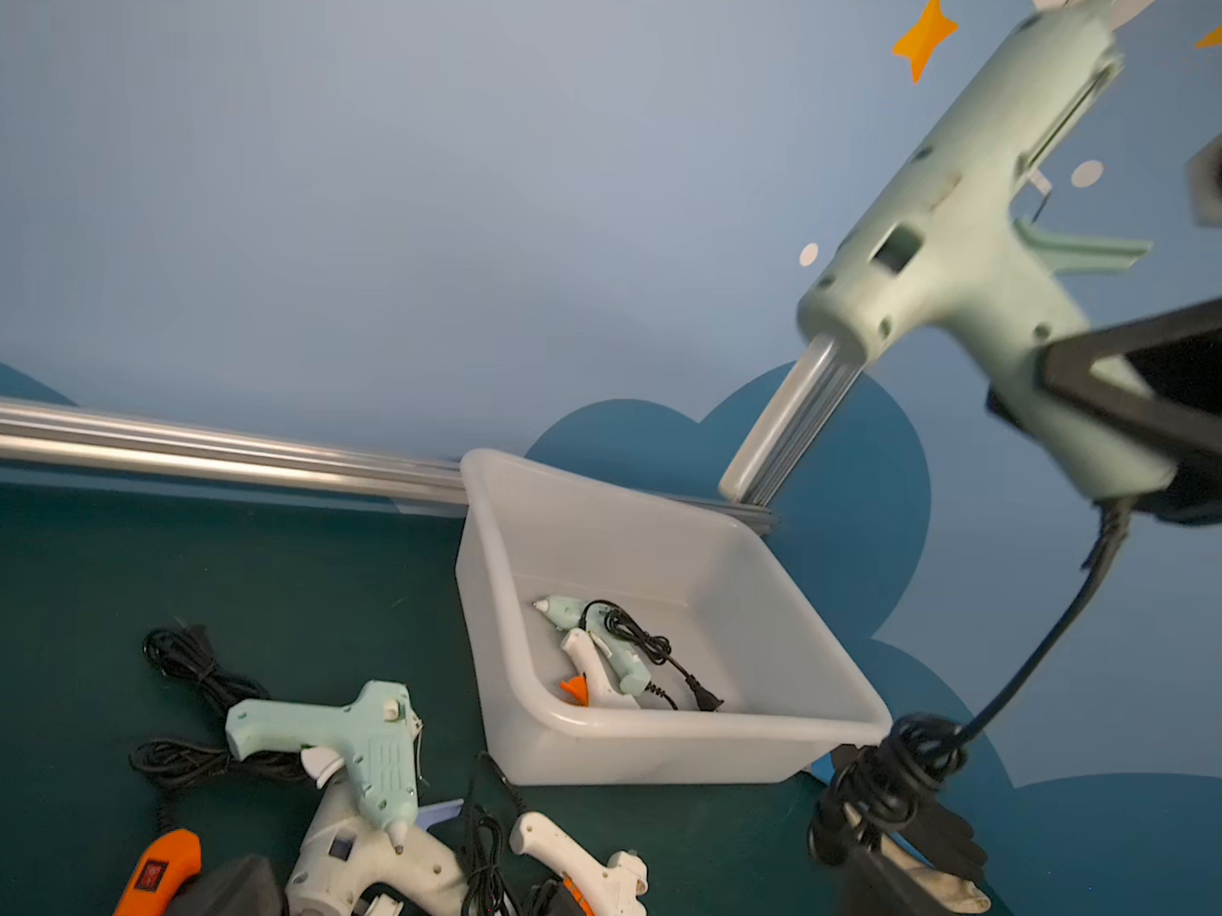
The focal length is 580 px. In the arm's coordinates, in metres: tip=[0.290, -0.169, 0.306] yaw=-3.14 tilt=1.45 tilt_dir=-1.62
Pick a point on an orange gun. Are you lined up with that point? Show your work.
Orange gun: at (140, 897)
Where the gripper would land if lowered straight down: below the image
Gap right in the image ≈ -0.102 m
Gap up in the image ≈ 0.085 m
Image right, in the arm's axes = (cos(yaw), sin(yaw)) = (cos(-3.14), sin(-3.14)) = (-1.000, -0.002)
Image up, in the arm's axes = (-sin(yaw), cos(yaw)) = (0.002, -1.000)
Move = gap right × image right + gap up × image up = -0.102 × (-1.000, -0.002) + 0.085 × (0.002, -1.000) = (0.102, -0.085) m
Goal = tip + move = (0.290, -0.169) + (0.102, -0.085) = (0.392, -0.254) m
Distance to move = √(0.102² + (-0.085)²) = 0.133 m
Lined up (within 0.02 m)? 0.133 ≥ 0.02, so no
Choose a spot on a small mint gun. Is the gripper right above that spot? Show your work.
Small mint gun: at (366, 747)
Where the gripper would land if lowered straight down: below the image
Gap right in the image ≈ -0.023 m
Gap up in the image ≈ 0.163 m
Image right, in the arm's axes = (cos(yaw), sin(yaw)) = (cos(-3.14), sin(-3.14)) = (-1.000, -0.002)
Image up, in the arm's axes = (-sin(yaw), cos(yaw)) = (0.002, -1.000)
Move = gap right × image right + gap up × image up = -0.023 × (-1.000, -0.002) + 0.163 × (0.002, -1.000) = (0.023, -0.163) m
Goal = tip + move = (0.290, -0.169) + (0.023, -0.163) = (0.313, -0.332) m
Distance to move = √(0.023² + (-0.163)²) = 0.165 m
Lined up (within 0.02 m)? 0.165 ≥ 0.02, so no
